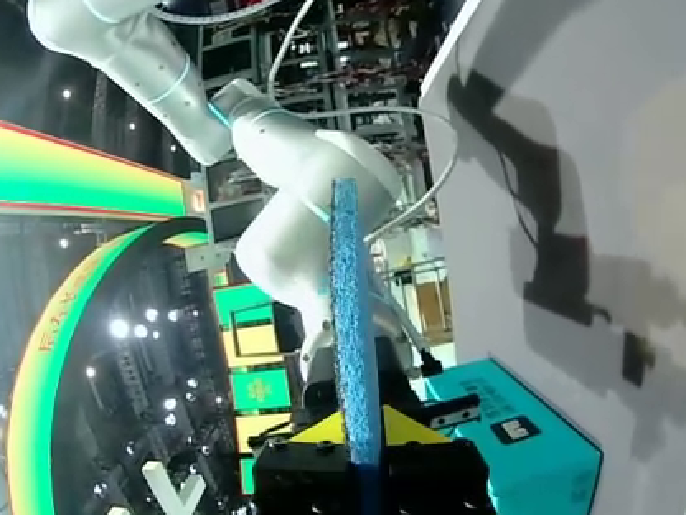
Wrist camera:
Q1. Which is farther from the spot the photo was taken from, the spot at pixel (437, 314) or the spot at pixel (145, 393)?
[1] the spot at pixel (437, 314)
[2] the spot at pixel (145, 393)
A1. 2

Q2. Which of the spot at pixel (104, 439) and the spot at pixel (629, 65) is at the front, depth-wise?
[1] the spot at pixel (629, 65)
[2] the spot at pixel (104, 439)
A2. 1

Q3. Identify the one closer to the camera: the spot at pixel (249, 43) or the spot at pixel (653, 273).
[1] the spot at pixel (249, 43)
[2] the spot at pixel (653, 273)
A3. 2

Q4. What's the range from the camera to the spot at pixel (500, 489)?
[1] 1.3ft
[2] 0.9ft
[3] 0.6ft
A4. 2

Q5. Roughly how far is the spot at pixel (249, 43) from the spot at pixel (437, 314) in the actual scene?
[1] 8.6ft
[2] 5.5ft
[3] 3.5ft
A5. 1

